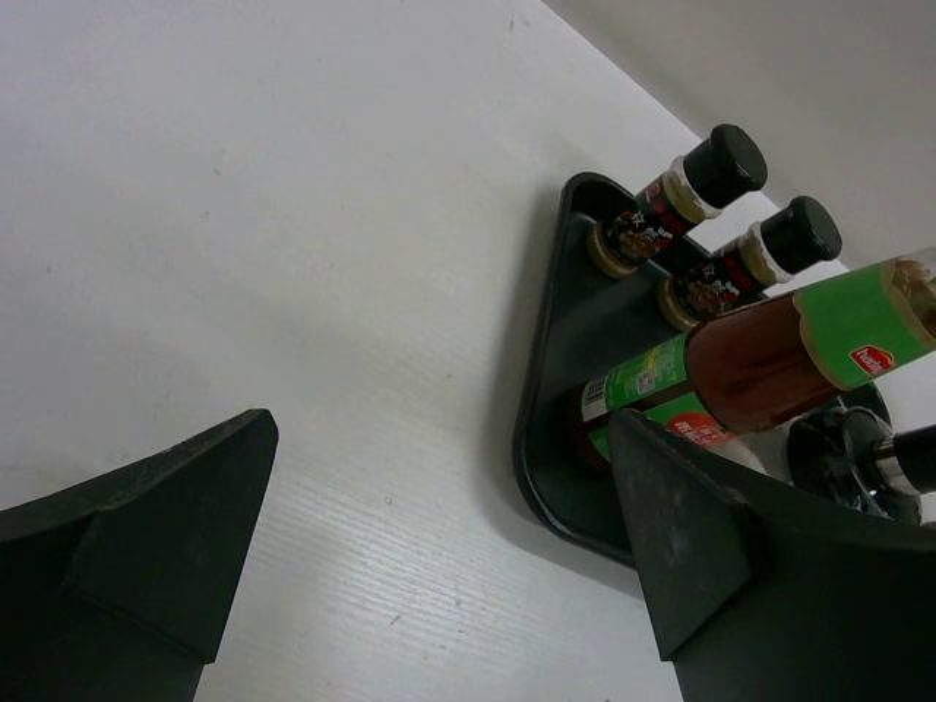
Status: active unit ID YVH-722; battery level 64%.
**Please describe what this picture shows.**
A black tray holding two small black-capped jars, a large sauce bottle with green labels and other items stands on a pale surface, with dark gripper fingers visible in the foreground.

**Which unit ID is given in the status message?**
YVH-722

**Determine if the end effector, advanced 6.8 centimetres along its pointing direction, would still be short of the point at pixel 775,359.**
no

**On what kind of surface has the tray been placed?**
A white or pale tabletop

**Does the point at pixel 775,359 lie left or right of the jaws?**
right

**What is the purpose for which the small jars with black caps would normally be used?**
Storing and dispensing seasoning

